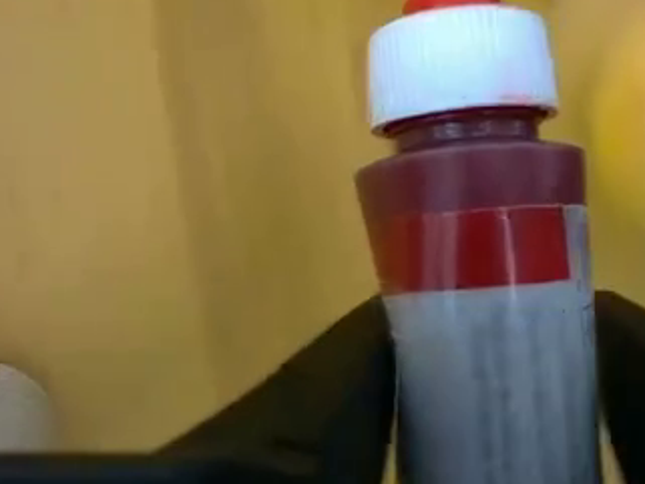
depth from camera for the surface at (x=37, y=402)
(in centimeters)

14.6 cm.

The surface at (x=511, y=11) closer than the surface at (x=165, y=185)? Reply YES or NO.

YES.

Give me the depth of the surface at (x=511, y=372). (in centimeters)

7.8 cm.

Seen from the camera, which is farther off, the surface at (x=280, y=71) or the surface at (x=445, y=264)?

The surface at (x=280, y=71).

what depth is the surface at (x=447, y=468) at
(in centimeters)

8.1 cm.

